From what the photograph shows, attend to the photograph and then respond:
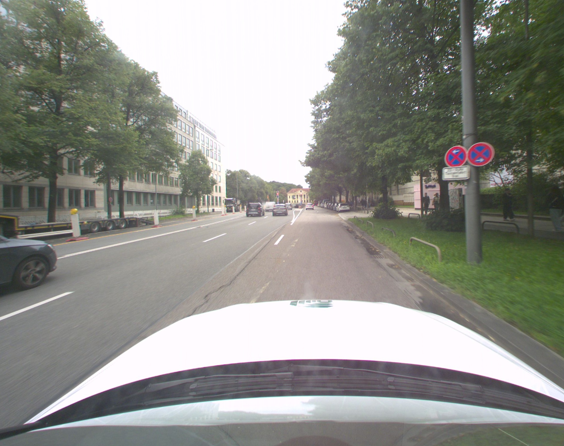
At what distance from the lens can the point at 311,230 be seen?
14918 mm

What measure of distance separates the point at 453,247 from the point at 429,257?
40.9 inches

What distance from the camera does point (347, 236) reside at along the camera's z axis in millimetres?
11781

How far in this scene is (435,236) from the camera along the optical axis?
324 inches

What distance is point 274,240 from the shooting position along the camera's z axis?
11.0 metres

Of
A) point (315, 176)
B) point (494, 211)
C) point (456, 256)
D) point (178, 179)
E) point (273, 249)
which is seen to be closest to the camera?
point (456, 256)

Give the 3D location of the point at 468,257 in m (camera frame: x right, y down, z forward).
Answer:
(3.55, 0.64, 4.65)

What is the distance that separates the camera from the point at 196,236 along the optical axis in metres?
13.2

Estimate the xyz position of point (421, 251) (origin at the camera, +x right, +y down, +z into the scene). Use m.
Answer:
(3.26, 0.65, 5.81)

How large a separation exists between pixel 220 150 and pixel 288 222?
210 feet

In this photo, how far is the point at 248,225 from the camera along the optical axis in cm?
1945

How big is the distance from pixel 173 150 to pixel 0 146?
47.5 feet

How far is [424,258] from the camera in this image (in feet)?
17.9

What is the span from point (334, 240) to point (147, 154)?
23285 millimetres

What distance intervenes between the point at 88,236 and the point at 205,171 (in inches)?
1225

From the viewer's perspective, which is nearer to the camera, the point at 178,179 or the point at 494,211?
the point at 494,211

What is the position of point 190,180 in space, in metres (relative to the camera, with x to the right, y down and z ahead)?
(-15.72, -7.39, 46.36)

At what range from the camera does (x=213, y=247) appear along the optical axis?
31.5 feet

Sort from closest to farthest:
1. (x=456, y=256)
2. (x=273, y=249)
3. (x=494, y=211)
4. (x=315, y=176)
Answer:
(x=456, y=256) < (x=273, y=249) < (x=494, y=211) < (x=315, y=176)

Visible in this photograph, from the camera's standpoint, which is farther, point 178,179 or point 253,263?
point 178,179

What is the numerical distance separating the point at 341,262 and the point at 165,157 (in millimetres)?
25020

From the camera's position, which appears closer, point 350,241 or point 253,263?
point 253,263

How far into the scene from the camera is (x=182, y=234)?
13878mm
